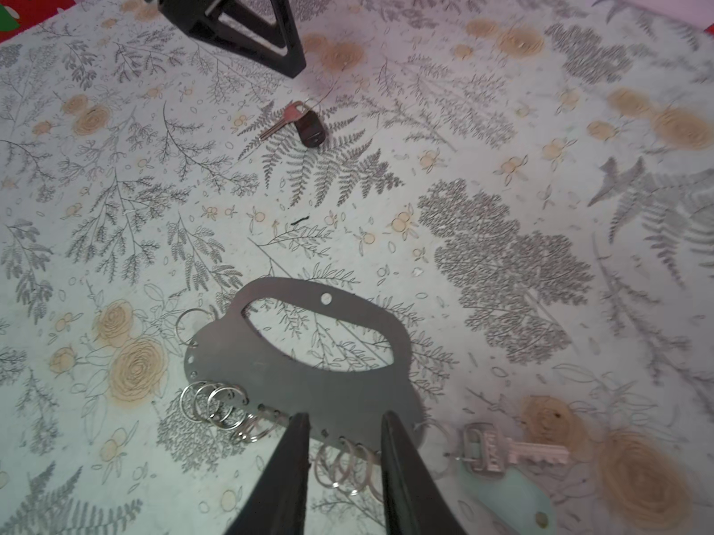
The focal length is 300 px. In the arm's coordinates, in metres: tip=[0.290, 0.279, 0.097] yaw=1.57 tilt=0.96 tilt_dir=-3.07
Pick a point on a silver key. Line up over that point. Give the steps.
Silver key: at (294, 110)
Where the gripper would land: (356, 431)
Error right in the image ≈ -0.052 m
Error up in the image ≈ 0.247 m
Image right, in the arm's axes = (cos(yaw), sin(yaw)) = (cos(1.57), sin(1.57)) = (0.001, 1.000)
Image up, in the arm's axes = (-sin(yaw), cos(yaw)) = (-1.000, 0.001)
Move = error right × image right + error up × image up = -0.052 × (0.001, 1.000) + 0.247 × (-1.000, 0.001) = (-0.247, -0.052) m
Goal = tip + move = (0.290, 0.279) + (-0.247, -0.052) = (0.043, 0.227) m
Distance to move = √((-0.247)² + (-0.052)²) = 0.252 m
Lined up before the move (within 0.02 m)? 0.252 ≥ 0.02, so no
